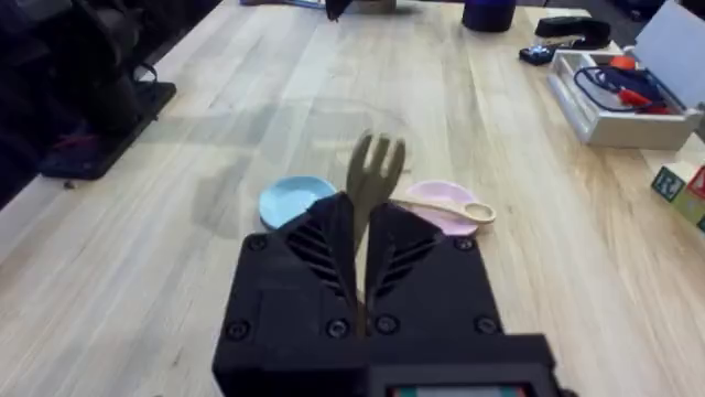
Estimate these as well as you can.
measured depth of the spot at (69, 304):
31.8 cm
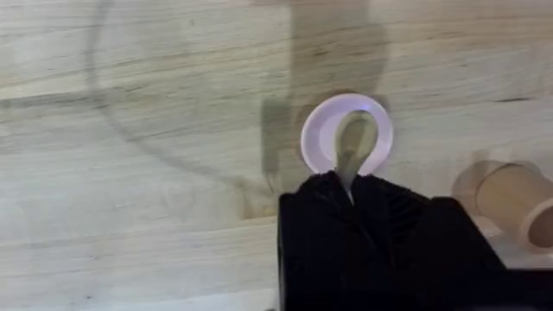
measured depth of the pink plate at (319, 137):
27.0 cm
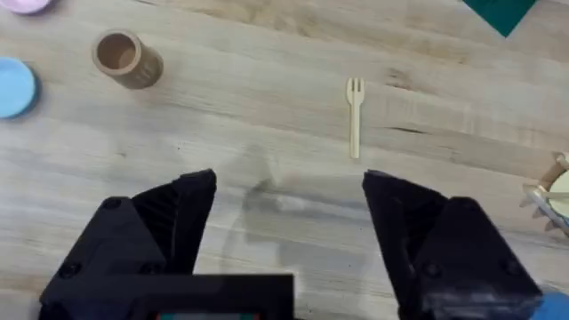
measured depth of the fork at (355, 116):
44.9 cm
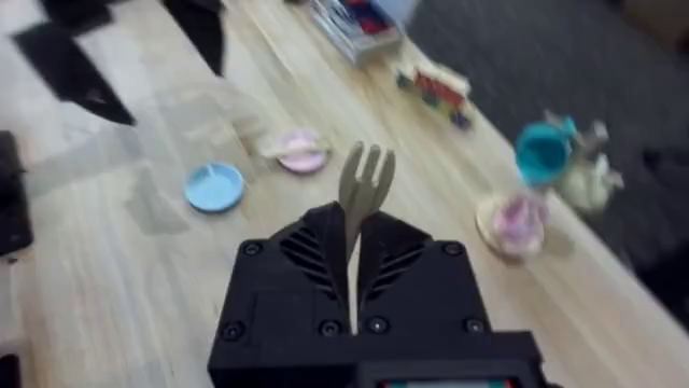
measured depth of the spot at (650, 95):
220.7 cm
